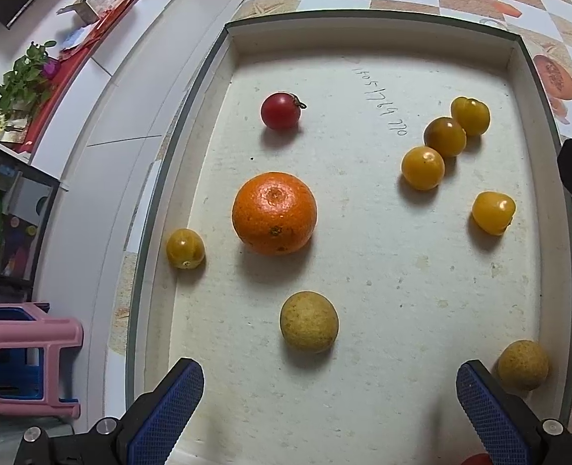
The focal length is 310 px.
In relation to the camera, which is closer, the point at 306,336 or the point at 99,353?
the point at 306,336

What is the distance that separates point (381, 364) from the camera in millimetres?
127

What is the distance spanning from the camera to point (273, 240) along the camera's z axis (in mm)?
130

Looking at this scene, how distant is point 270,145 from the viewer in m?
0.178

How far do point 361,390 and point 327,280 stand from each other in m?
0.056

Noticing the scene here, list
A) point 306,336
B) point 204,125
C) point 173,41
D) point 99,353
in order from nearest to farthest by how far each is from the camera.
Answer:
1. point 306,336
2. point 204,125
3. point 99,353
4. point 173,41

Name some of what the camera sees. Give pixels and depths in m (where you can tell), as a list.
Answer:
- white foam tray [519, 52]: 0.135 m
- red cherry tomato [281, 110]: 0.161 m
- pink stool [23, 356]

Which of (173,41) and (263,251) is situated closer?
(263,251)

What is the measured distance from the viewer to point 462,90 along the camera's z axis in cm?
16.0

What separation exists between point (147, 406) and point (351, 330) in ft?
0.314

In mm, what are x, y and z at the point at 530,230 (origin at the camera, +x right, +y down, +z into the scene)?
(129, -6, 126)

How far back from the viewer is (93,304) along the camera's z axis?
90.4 centimetres

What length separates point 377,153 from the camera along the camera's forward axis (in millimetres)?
159

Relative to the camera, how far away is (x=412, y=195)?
147 millimetres

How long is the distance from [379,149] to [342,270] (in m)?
0.070

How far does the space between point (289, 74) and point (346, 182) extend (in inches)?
3.78

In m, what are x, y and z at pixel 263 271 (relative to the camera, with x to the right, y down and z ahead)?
(-0.012, 0.020, 0.155)

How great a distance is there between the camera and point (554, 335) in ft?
0.314
